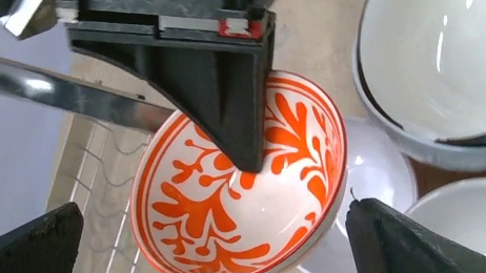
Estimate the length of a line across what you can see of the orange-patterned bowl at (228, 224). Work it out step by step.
Actual size ≈ 10.9 cm
Edge pixels: (133, 233), (345, 143)
Size in pixels = sqrt((345 - 133)^2 + (233 - 143)^2) = 230 px
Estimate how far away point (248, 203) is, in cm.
24.9
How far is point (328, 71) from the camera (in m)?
0.39
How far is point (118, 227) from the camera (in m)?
0.56
